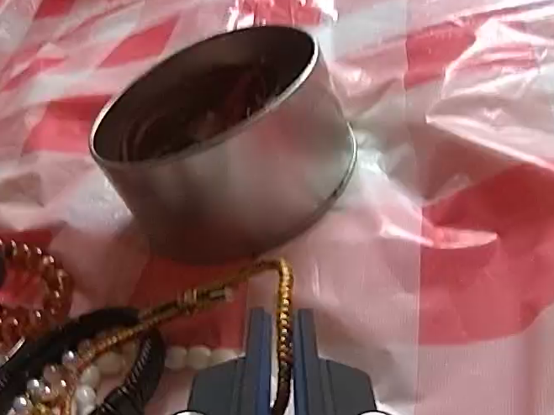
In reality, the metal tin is 8.5 cm wide.
